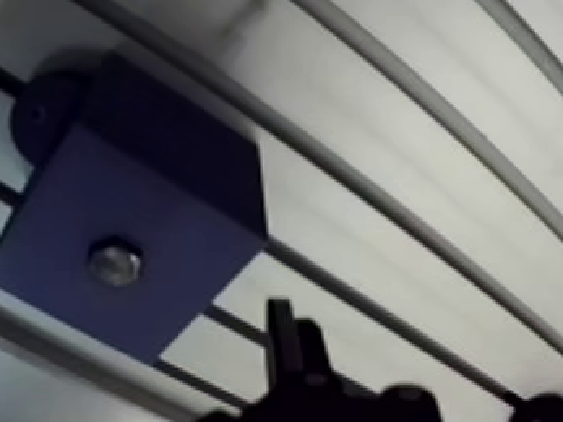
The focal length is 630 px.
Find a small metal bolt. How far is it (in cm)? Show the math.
Pixel: (114, 260)
Opposite edges: (88, 262), (141, 262)
Apparent span = 141 − 88 = 53 px
Actual span ≈ 1.8 cm
Depth = focal length × actual span / apparent span = 630 × 1.8 / 53 = 21.4 cm
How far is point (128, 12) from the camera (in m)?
0.237
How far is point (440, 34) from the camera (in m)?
0.233
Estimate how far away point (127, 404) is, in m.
0.348
